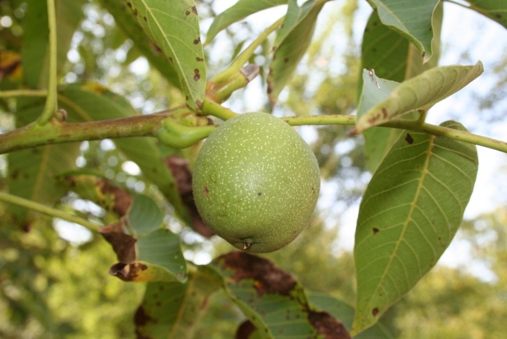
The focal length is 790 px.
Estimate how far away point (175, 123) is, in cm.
30.7
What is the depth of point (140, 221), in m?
0.364
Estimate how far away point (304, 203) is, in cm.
28.2
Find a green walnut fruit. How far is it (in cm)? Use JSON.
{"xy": [255, 183], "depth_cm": 27.4}
